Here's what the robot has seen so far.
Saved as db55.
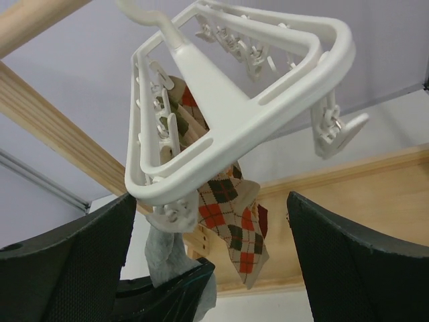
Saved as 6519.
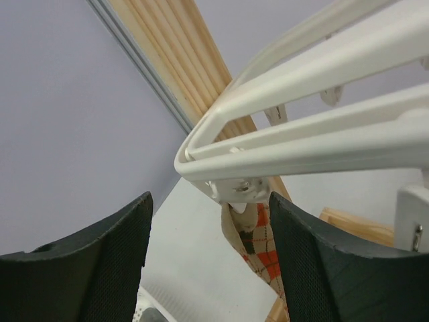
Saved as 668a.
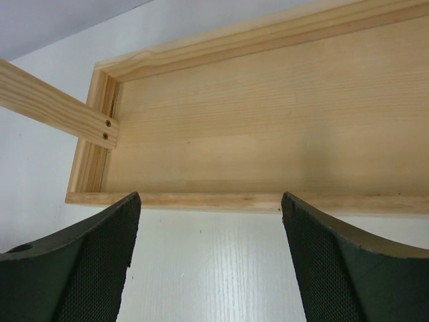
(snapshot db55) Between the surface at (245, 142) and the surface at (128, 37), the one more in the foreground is the surface at (245, 142).
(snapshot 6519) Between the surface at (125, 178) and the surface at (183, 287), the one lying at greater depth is the surface at (125, 178).
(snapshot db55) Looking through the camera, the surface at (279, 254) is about 22 in away.
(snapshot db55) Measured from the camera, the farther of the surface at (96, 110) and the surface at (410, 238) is the surface at (96, 110).
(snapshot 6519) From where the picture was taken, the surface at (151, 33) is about 6 in away.
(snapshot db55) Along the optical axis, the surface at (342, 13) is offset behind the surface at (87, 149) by 6 in.
